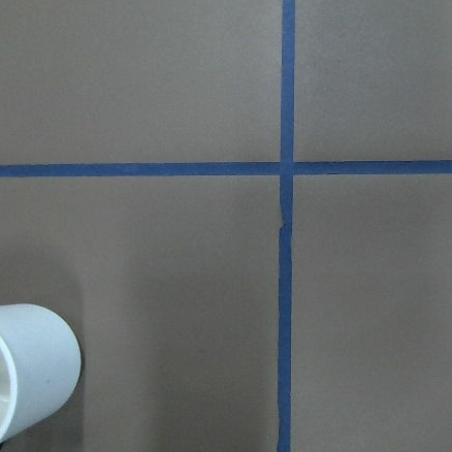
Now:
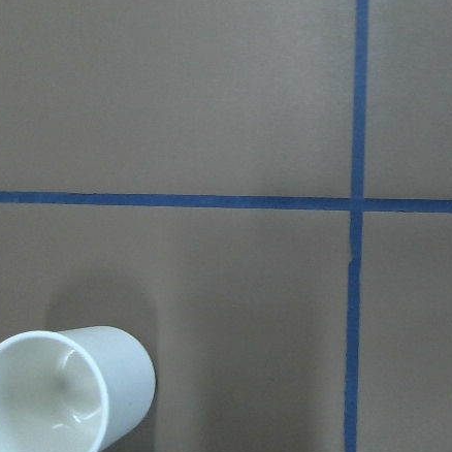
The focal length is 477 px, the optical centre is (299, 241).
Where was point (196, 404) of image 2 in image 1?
[125, 380]
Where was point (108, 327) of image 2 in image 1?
[27, 304]
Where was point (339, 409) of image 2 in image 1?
[272, 379]
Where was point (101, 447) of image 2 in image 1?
[14, 428]
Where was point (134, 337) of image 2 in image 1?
[56, 314]
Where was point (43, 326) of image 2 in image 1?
out of view
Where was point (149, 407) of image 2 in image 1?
[74, 385]
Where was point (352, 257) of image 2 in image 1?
[283, 223]
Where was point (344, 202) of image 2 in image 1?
[273, 166]
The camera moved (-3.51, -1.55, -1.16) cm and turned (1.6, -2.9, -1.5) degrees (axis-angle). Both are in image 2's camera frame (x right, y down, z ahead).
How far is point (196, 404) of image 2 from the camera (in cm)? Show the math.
In image 1: (125, 380)
Lens distortion: small
Without the rotation = (125, 380) rotated by (-1.6, 2.9, 1.5) degrees = (147, 388)
Parallax in x = 147 − 196 = -49 px
Pixels from centre = 147 − 299 = -152 px
Depth = (focal length × move right − pixels from centre × move ahead) / parallax = (477 × (-3.51) − (-152) × (-1.16)) / (-49) = (-1674.27 − 176.32) / (-49) = -1850.59 / (-49) = 37.8 cm
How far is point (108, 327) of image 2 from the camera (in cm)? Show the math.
In image 1: (27, 304)
Lens distortion: small
Without the rotation = (27, 304) rotated by (-1.6, 2.9, 1.5) degrees = (55, 309)
Parallax in x = 55 − 108 = -53 px
Pixels from centre = 55 − 299 = -244 px
Depth = (focal length × move right − pixels from centre × move ahead) / parallax = (477 × (-3.51) − (-244) × (-1.16)) / (-53) = (-1674.27 − 283.04) / (-53) = -1957.31 / (-53) = 36.9 cm
